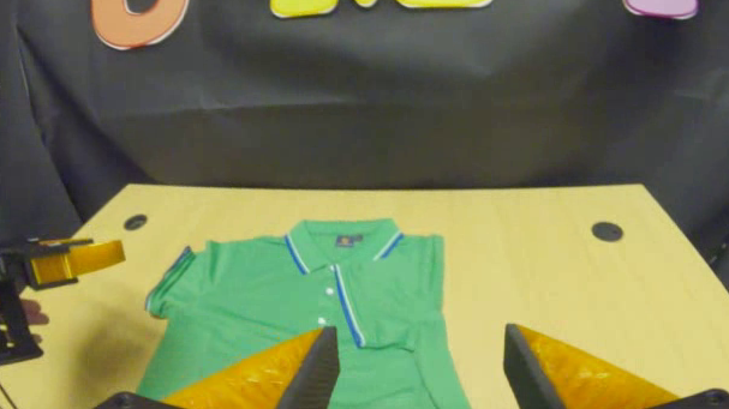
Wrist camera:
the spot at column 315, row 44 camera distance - 566 millimeters.
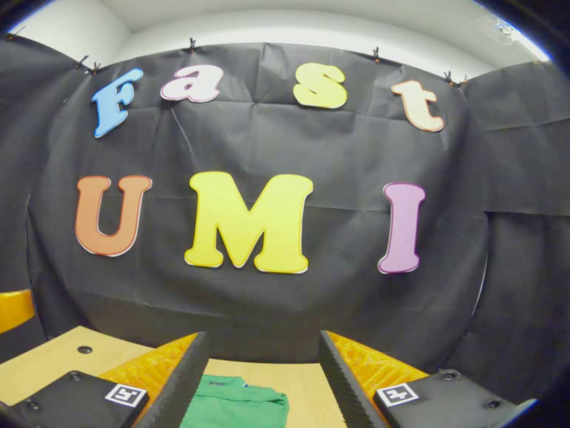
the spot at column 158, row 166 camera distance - 668 millimeters.
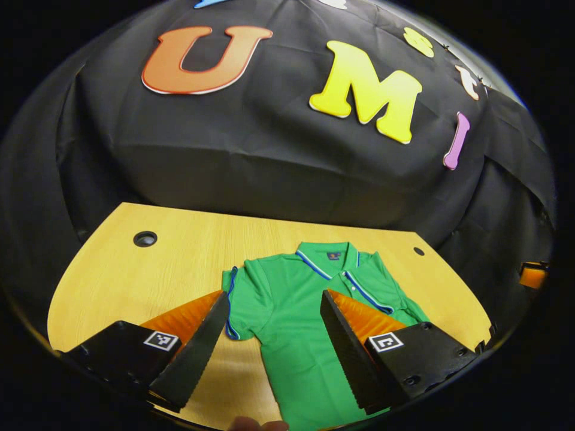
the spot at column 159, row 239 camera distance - 322 millimeters.
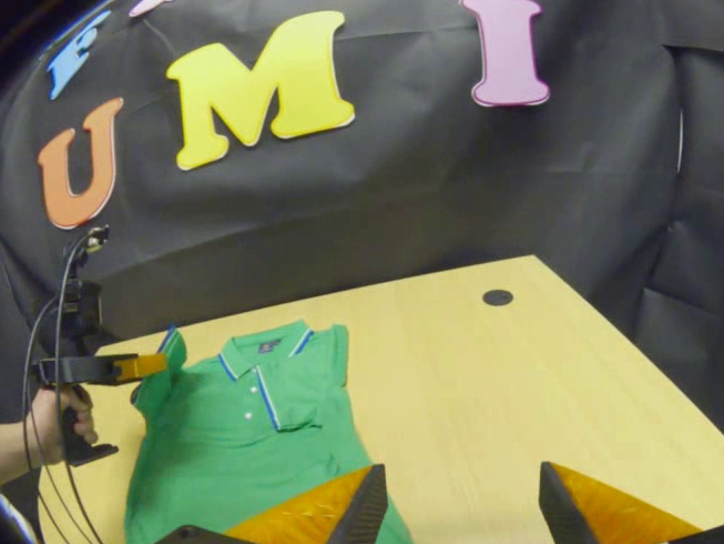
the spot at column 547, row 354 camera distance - 418 millimeters.
